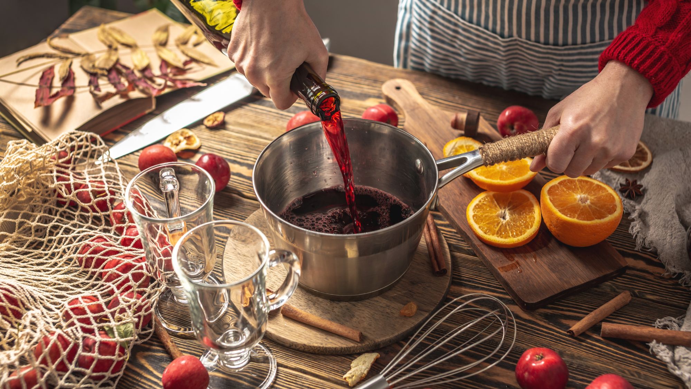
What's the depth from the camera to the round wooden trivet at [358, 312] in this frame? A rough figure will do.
roughly 66 cm
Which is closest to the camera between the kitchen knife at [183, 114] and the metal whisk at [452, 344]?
the metal whisk
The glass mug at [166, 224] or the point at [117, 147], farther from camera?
the point at [117, 147]
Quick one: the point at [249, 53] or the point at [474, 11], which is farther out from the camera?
the point at [474, 11]
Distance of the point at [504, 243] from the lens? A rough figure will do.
roughly 70 cm
